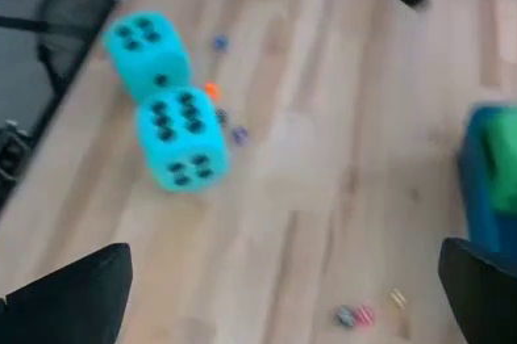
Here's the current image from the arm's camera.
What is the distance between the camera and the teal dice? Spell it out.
forty-two centimetres
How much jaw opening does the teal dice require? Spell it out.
eight centimetres
